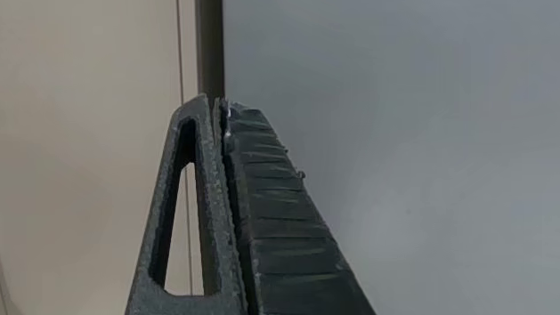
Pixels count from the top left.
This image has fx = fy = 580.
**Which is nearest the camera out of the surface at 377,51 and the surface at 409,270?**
surface at 377,51

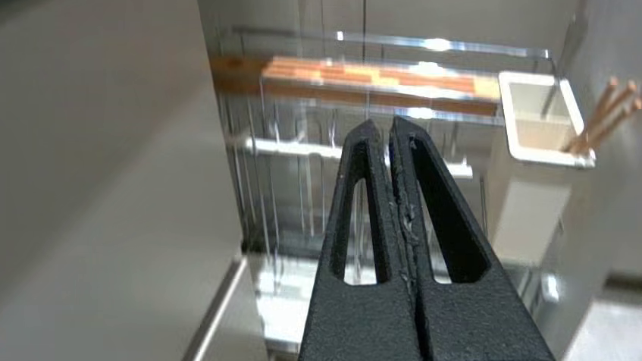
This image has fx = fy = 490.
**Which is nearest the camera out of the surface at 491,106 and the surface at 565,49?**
surface at 491,106

